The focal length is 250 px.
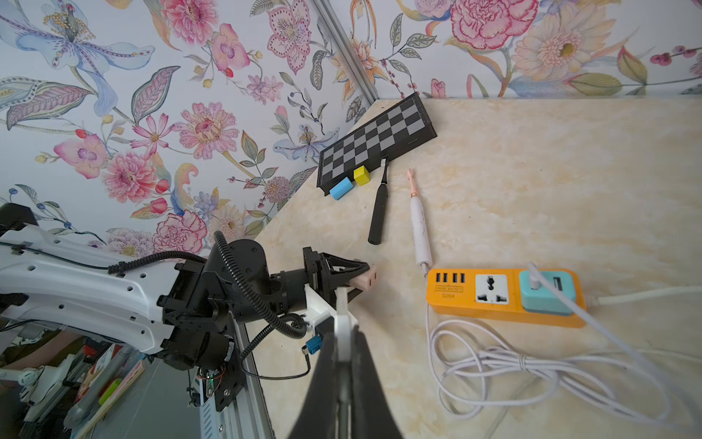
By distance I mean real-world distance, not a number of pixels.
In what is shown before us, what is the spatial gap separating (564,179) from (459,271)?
199 mm

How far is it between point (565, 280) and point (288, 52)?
30.66 inches

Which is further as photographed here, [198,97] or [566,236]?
[198,97]

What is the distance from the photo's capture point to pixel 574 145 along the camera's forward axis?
14.42 inches

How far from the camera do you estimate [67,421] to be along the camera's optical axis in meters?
0.71

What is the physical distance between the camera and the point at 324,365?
0.255ft

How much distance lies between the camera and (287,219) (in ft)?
2.38

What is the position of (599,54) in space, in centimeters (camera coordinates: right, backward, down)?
(39.1, -37.2, -22.1)

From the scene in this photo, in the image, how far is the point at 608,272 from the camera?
10.55 inches

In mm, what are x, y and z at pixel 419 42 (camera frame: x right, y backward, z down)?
(181, -576, -369)

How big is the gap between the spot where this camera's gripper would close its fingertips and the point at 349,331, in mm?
10

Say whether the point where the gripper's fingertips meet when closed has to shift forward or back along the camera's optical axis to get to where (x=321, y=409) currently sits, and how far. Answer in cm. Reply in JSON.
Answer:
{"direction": "back", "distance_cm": 3.2}

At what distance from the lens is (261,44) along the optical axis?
2.212 ft

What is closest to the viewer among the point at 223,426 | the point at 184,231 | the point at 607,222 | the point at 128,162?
the point at 607,222

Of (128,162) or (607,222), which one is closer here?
(607,222)

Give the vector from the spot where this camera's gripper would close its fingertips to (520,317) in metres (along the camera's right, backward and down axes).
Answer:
(0.200, -0.181, 0.062)

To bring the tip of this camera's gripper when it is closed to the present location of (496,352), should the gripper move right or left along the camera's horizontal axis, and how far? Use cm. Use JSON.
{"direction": "right", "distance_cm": 17.6}

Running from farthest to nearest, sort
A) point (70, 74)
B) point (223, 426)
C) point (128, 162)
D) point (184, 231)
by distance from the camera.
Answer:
point (184, 231), point (128, 162), point (70, 74), point (223, 426)

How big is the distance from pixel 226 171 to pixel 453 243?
25.25 inches

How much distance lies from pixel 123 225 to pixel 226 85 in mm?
440

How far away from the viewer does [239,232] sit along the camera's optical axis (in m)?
0.80

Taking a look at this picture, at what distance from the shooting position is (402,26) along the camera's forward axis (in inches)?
22.80

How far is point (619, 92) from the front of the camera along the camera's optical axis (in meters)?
0.39

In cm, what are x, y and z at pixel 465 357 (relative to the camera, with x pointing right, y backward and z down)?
(14.9, -29.9, 16.7)

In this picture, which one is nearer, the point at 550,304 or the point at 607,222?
the point at 550,304

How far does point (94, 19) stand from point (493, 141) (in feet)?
2.74

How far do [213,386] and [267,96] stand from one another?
0.69 meters
